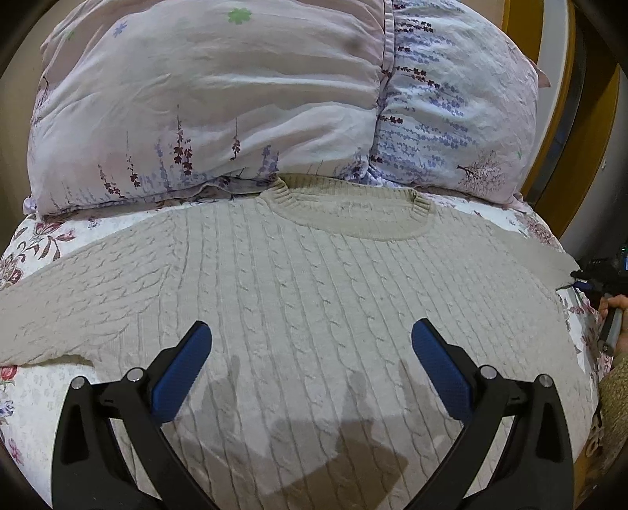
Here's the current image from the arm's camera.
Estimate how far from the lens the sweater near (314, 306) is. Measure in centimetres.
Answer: 16.8 cm.
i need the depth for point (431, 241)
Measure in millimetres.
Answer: 246 mm.
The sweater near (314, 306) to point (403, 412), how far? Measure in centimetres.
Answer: 9.6 cm.
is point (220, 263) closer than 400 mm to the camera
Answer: Yes.
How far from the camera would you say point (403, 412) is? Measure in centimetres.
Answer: 11.9 cm.
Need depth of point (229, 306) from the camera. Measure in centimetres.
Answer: 15.7 cm.
